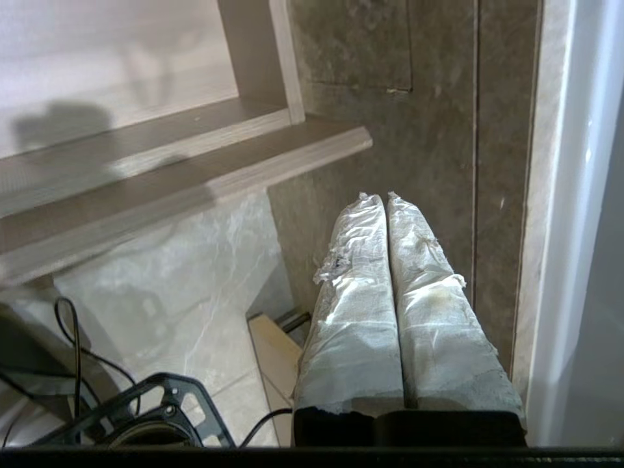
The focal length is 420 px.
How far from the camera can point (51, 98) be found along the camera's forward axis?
1.437 feet

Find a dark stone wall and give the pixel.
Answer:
(385, 98)

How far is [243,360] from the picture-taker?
1006 mm

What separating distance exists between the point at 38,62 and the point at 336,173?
379 mm

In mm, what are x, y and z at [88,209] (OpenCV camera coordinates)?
(-170, -19, 333)

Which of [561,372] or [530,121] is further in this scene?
[561,372]

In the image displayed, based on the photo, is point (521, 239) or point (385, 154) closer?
point (521, 239)

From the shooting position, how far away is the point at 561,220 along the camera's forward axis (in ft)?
1.310

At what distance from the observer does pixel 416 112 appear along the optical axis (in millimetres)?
449

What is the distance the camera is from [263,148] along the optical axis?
15.72 inches

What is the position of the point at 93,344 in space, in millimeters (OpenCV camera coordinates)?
(-395, 201, 792)

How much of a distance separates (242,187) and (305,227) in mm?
458

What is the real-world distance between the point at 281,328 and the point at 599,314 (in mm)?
636

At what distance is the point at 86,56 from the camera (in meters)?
0.443

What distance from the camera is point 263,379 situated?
3.428 ft

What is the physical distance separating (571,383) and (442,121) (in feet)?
1.333

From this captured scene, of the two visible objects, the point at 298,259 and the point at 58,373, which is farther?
the point at 298,259

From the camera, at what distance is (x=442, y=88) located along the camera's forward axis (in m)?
0.406
